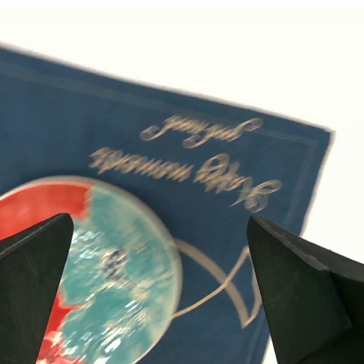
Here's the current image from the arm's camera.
> Ignoring left-right and up-down, how far ahead of the fingers along the approach axis is the plate at (76, 265)?
5 cm more.
> Is the plate at (76, 265) left or right of the gripper, and by how much?
Approximately 9 cm left.
